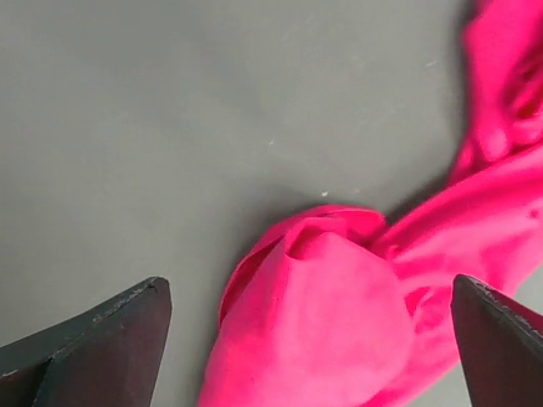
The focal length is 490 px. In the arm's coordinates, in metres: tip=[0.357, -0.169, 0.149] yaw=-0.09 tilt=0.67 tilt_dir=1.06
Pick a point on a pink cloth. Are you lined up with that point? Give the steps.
Pink cloth: at (337, 334)
Spot straight below the gripper: (238, 200)
Error right in the image ≈ 0.041 m
Error up in the image ≈ -0.065 m
Image right, in the arm's axes = (cos(yaw), sin(yaw)) = (cos(-0.09), sin(-0.09)) = (0.996, -0.090)
Image up, in the arm's axes = (-sin(yaw), cos(yaw)) = (0.090, 0.996)
Move = error right * image right + error up * image up = 0.041 * (0.996, -0.090) + (-0.065) * (0.090, 0.996) = (0.035, -0.068) m
Goal = tip + move = (0.357, -0.169) + (0.035, -0.068) = (0.392, -0.237) m
Length of the move = sqrt(0.035^2 + (-0.068)^2) = 0.076 m
Lined up (within 0.02 m)? 0.076 >= 0.02, so no
